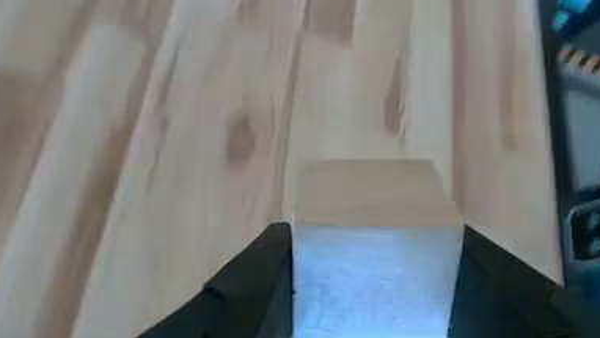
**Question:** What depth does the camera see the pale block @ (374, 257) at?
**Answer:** 9.1 centimetres

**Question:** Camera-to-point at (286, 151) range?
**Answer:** 33.2 centimetres

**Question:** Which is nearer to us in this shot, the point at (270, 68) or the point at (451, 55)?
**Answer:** The point at (270, 68)

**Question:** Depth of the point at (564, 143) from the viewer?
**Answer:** 40.9 centimetres

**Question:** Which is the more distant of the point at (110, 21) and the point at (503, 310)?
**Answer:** The point at (110, 21)

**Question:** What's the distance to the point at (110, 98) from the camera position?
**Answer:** 30.9 centimetres

